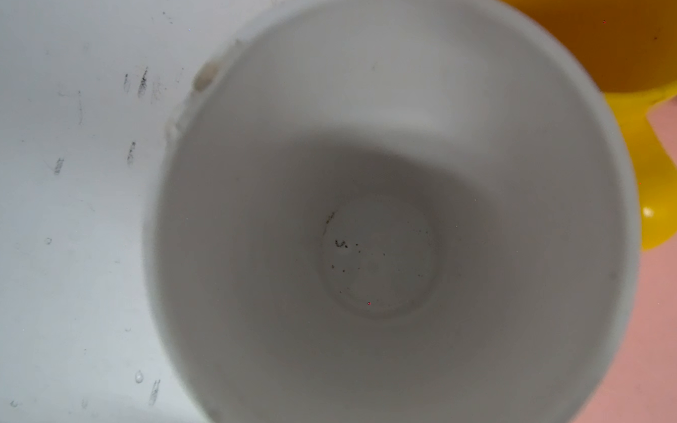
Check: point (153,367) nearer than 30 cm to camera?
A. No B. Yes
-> B. Yes
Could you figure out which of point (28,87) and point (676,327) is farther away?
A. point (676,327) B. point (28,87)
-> B. point (28,87)
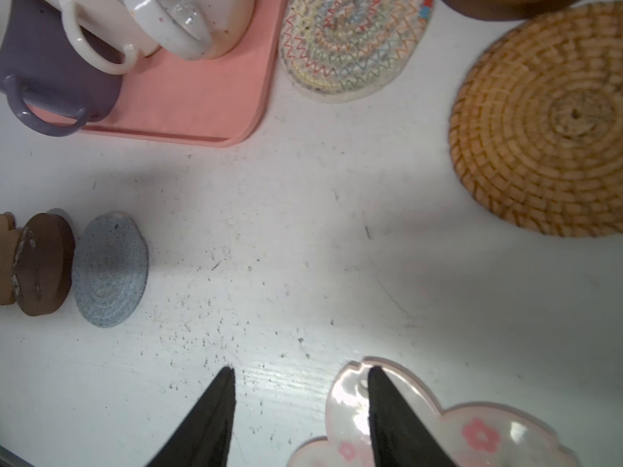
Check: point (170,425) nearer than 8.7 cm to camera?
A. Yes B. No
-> B. No
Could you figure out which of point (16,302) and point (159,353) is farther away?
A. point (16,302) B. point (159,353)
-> A. point (16,302)
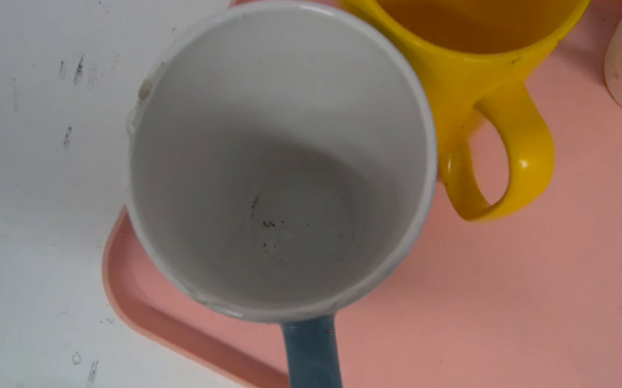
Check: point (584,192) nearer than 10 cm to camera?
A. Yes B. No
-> B. No
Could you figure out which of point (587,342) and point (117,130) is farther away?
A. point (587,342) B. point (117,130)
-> B. point (117,130)
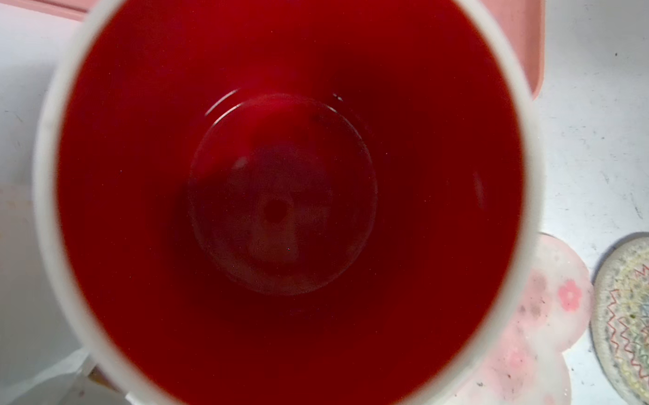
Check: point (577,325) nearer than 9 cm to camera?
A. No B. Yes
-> A. No
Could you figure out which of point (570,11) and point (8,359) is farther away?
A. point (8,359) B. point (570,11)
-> B. point (570,11)
